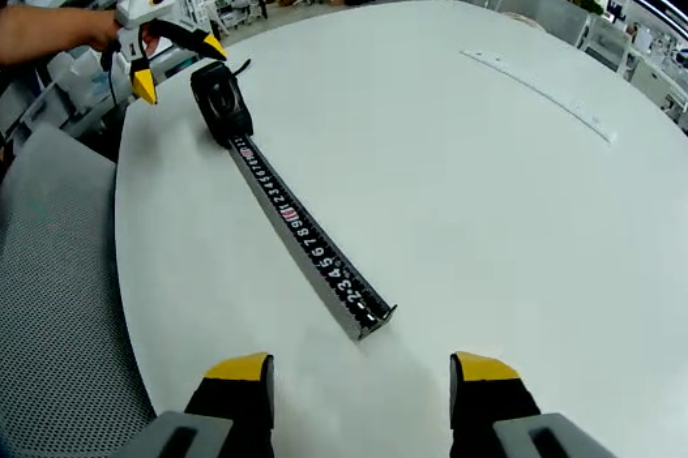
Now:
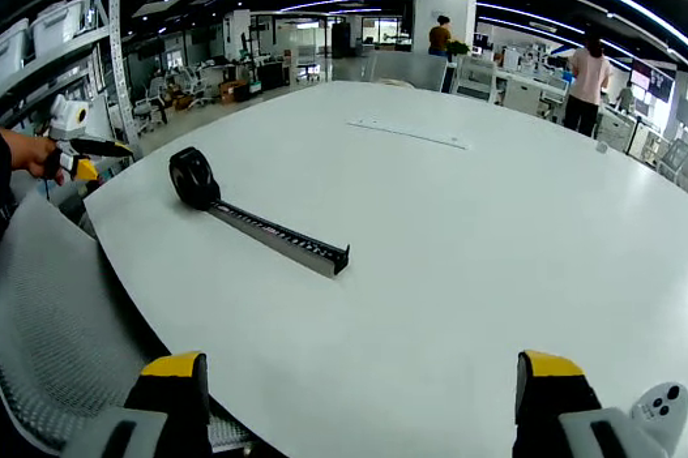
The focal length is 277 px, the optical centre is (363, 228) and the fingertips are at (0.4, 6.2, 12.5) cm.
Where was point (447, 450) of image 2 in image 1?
out of view
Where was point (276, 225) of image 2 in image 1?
[302, 207]
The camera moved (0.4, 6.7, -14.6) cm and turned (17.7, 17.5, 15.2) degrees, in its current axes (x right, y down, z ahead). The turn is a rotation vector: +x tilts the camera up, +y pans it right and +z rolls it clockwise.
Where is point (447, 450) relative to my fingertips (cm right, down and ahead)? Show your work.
Same point in image 1: out of view, so can't triangulate
Estimated depth: about 14.6 cm
Right of the camera: about 6.1 cm
Down from the camera: about 16.3 cm
Offset = (right, down, depth) - fingertips = (6.1, 16.3, 14.6) - (0.4, 6.2, 12.5) = (5.7, 10.1, 2.1) cm
Is that point where the fingertips would close? no
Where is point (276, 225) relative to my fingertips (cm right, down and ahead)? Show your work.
Same point in image 1: (302, 207)
Lens distortion: small
With the camera's turn undone = (302, 207) rotated by (-17.7, -17.5, -15.2) degrees = (208, 329)
Shift in y = 329 - 225 = 104 px
Pixels from centre = 329 - 228 = 101 px
Depth = (focal length * move down - pixels from centre * move ahead) / shift = (277 * 6.7 - 101 * (-14.6)) / 104 = (1855.9 - (-1474.6)) / 104 = 3330.5 / 104 = 32.0 cm
Right of the camera: about -10.4 cm
Down from the camera: about -0.4 cm
Offset = (right, down, depth) - fingertips = (-10.4, -0.4, 32.0) - (0.4, 6.2, 12.5) = (-10.8, -6.6, 19.5) cm
Is that point where the fingertips would close? no
